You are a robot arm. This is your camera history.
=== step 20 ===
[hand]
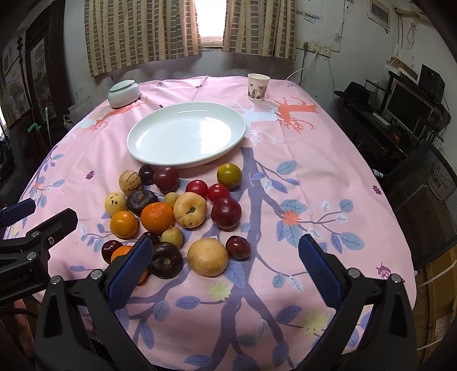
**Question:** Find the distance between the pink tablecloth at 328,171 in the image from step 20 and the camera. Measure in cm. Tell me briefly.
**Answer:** Roughly 29.1 cm.

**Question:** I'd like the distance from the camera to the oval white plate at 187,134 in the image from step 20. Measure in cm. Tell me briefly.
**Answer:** Estimated at 37.1 cm.

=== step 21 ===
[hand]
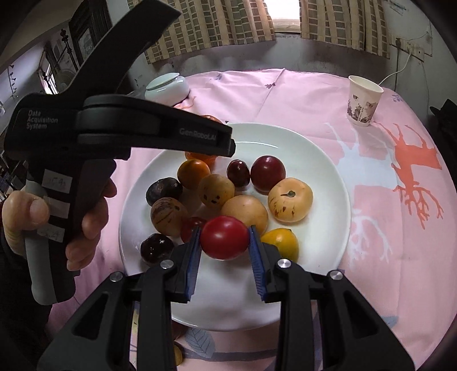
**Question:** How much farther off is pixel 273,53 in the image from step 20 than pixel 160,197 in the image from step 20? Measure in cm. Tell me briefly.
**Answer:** Looks like 57.7 cm.

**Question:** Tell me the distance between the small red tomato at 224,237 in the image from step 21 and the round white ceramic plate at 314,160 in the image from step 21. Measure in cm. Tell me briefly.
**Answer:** Roughly 14.6 cm in a straight line.

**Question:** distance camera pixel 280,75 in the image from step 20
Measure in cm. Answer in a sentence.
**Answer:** Pixel 280,75 in the image from step 20 sits about 104.1 cm away.

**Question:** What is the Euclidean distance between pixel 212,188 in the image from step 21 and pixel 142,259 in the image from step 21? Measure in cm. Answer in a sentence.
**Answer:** It's about 10.4 cm.

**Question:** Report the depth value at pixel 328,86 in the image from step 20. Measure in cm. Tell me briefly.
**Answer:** 103.3 cm or so.

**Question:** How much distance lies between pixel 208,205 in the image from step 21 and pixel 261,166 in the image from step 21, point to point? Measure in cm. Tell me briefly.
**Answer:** Just about 6.9 cm.

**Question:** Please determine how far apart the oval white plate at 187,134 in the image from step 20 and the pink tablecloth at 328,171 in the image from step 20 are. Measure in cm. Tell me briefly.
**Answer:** Approximately 30.3 cm.

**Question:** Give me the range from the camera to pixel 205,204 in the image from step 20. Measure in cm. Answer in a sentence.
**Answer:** I'd say 22.7 cm.

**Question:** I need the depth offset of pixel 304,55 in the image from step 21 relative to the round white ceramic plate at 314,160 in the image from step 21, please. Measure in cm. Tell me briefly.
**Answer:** 50.4 cm farther.

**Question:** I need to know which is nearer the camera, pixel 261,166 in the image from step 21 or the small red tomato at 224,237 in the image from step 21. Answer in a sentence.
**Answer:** The small red tomato at 224,237 in the image from step 21 is closer.

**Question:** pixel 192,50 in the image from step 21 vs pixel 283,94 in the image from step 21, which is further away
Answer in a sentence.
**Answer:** It's pixel 192,50 in the image from step 21.

